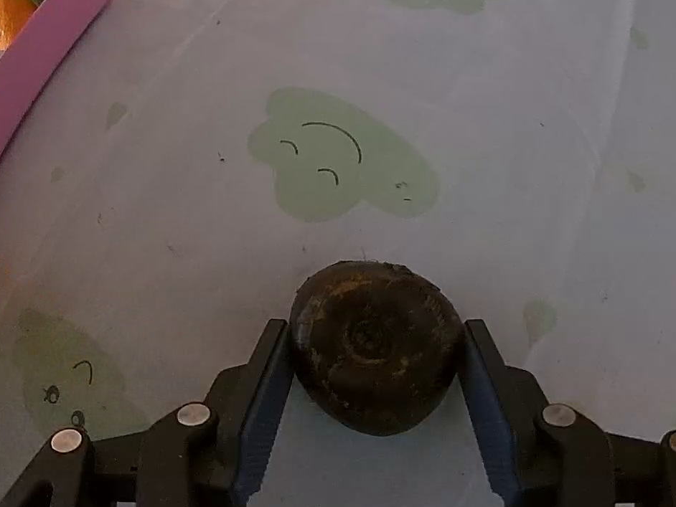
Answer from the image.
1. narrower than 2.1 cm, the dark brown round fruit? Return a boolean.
False
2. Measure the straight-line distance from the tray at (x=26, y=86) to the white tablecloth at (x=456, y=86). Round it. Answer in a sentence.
They're about 19 cm apart.
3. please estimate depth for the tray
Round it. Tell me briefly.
15 cm from the camera.
